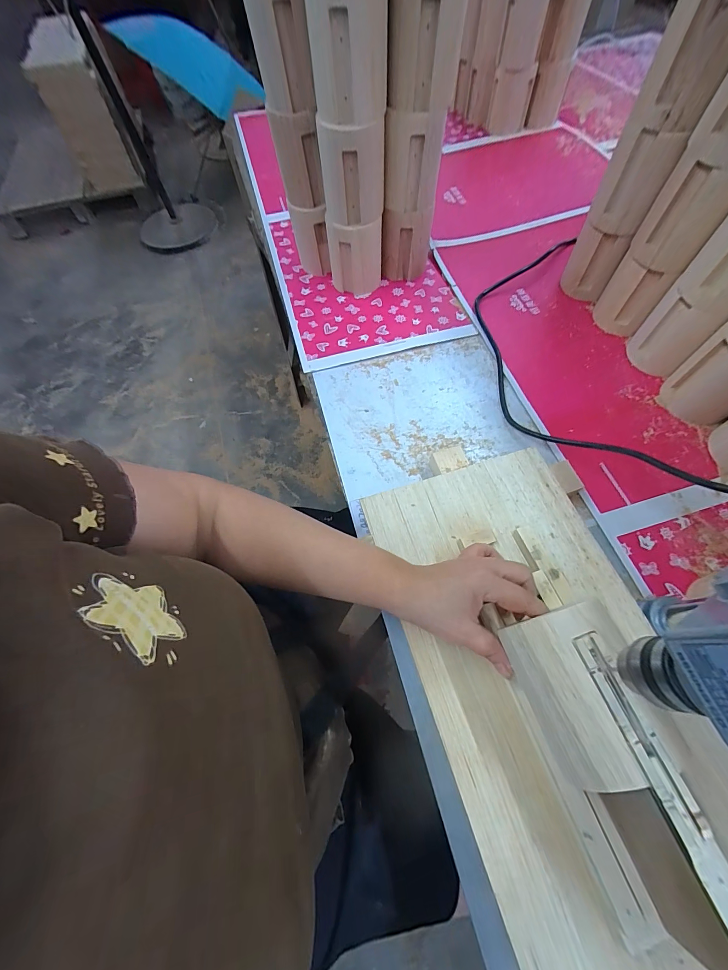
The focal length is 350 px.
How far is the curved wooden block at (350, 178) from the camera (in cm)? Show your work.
Endpoints: (350, 125), (350, 225)
Actual size ~ 12.9 cm
Apparent size = 225 - 125 = 100 px
Depth = focal length * actual size / apparent size = 350 * 12.9 / 100 = 45.1 cm
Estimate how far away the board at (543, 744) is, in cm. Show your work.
Endpoints: (491, 457), (639, 969)
Actual size ~ 45.9 cm
Apparent size = sqrt((639 - 491)**2 + (969 - 457)**2) = 533 px
Depth = focal length * actual size / apparent size = 350 * 45.9 / 533 = 30.1 cm
